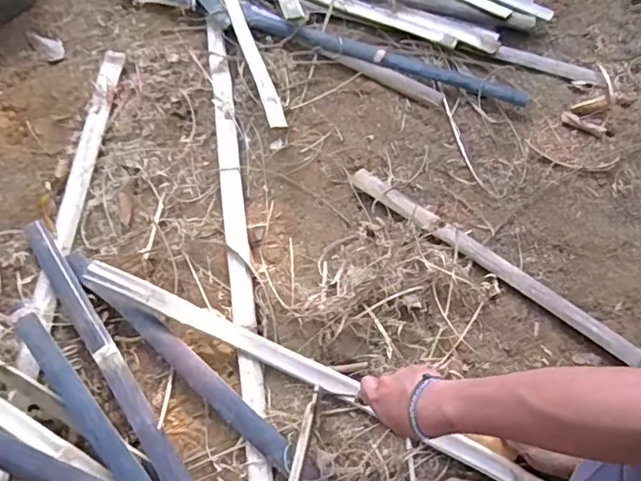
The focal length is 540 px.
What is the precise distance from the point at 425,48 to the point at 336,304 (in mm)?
560

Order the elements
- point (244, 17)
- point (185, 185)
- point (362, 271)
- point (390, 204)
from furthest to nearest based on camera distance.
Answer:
1. point (244, 17)
2. point (185, 185)
3. point (390, 204)
4. point (362, 271)

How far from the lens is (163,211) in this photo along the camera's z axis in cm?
96.3

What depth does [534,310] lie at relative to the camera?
0.774m

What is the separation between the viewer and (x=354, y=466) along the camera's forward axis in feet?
2.306

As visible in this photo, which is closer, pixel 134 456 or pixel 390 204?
pixel 134 456

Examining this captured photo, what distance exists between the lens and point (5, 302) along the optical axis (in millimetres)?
917

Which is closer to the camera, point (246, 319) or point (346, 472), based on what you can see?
point (346, 472)

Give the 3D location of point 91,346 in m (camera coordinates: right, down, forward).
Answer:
(-0.323, 0.156, 0.832)

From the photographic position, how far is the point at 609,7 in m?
1.072

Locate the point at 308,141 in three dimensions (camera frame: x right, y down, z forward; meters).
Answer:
(-0.014, -0.172, 0.988)

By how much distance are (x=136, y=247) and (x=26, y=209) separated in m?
0.216

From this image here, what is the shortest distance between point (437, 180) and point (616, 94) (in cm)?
39.3

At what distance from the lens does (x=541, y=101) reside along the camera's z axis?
3.193 feet

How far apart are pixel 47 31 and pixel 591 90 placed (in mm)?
1063

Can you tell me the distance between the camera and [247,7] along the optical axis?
113.4cm

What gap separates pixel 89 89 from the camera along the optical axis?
3.538ft

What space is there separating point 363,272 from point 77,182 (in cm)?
53.9

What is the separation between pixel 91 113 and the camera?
1.071 metres

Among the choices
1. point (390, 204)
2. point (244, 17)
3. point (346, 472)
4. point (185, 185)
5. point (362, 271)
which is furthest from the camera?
point (244, 17)

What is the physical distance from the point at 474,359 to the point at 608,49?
27.32 inches

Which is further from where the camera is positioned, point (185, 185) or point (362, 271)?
point (185, 185)

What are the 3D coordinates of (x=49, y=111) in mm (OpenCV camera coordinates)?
(-489, -235, 1103)
